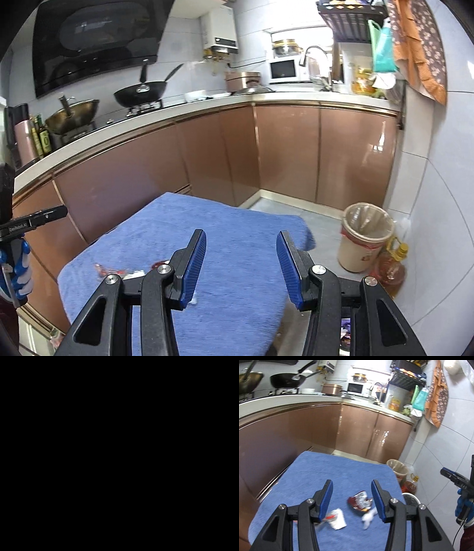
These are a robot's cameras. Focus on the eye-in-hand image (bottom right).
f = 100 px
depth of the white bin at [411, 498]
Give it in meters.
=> 0.707 m or so.
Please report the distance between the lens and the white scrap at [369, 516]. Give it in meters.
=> Maybe 0.287 m.
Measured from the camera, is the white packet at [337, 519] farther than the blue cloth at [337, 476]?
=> Nope
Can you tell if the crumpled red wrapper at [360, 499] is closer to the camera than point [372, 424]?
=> Yep
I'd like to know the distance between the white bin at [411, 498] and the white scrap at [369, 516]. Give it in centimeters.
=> About 63.1 cm.
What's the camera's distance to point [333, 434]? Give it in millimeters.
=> Point [333, 434] sits about 1155 mm away.
